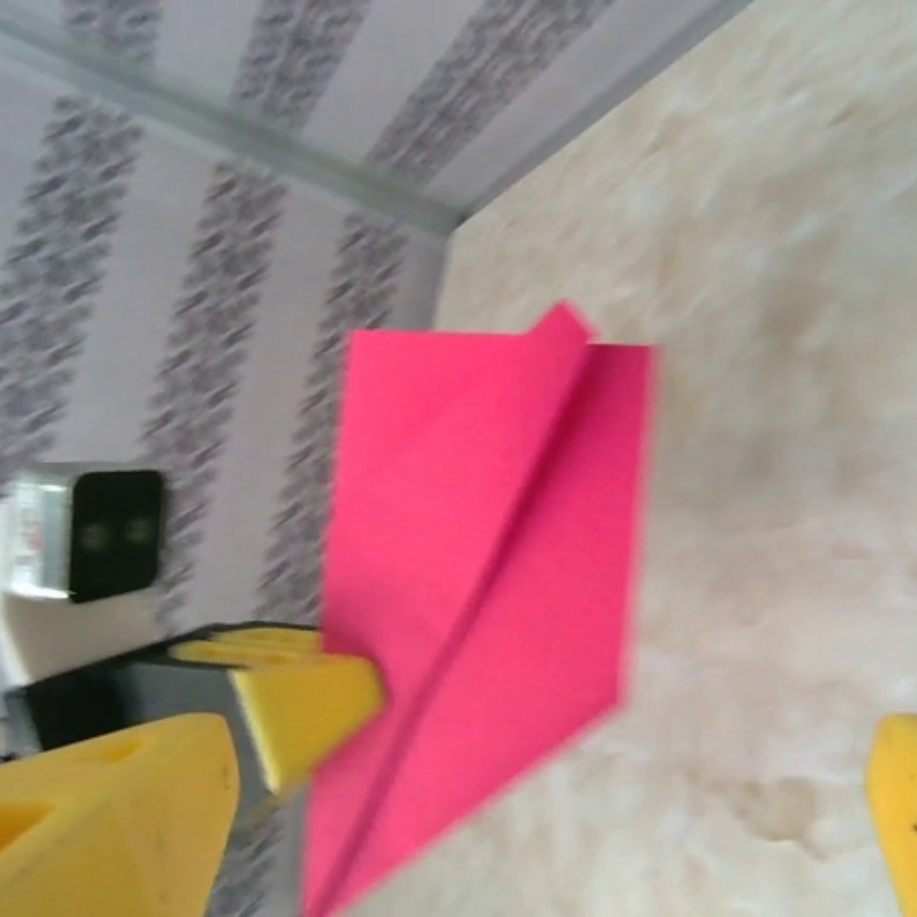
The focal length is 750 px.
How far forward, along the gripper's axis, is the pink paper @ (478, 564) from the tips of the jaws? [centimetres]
approximately 9.7 centimetres
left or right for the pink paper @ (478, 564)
left
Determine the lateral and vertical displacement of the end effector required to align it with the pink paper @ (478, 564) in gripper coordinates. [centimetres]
1.9 centimetres to the left / 3.6 centimetres down
